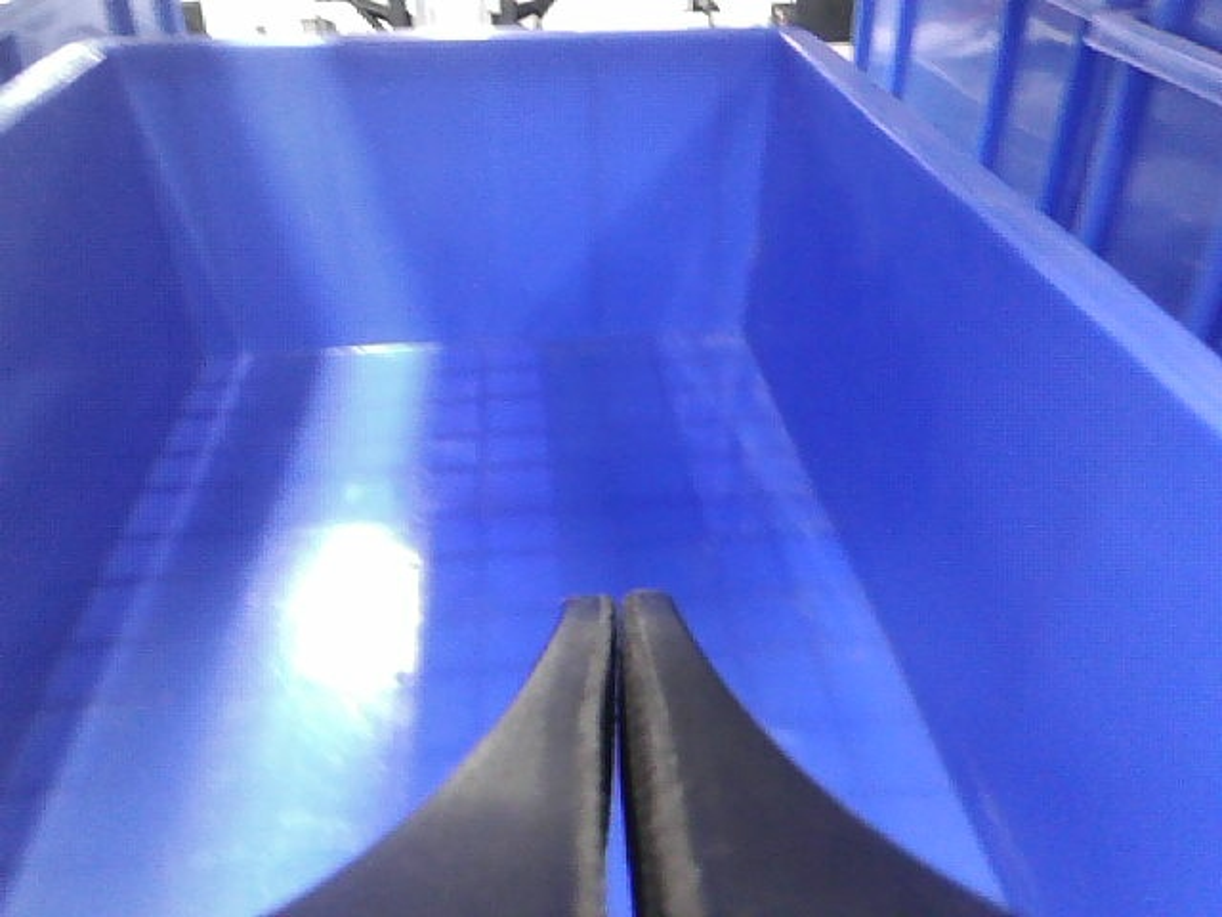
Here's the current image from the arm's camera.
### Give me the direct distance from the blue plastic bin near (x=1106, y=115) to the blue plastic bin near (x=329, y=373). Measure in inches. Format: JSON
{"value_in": 17.4}

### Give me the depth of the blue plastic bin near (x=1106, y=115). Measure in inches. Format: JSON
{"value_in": 20.2}

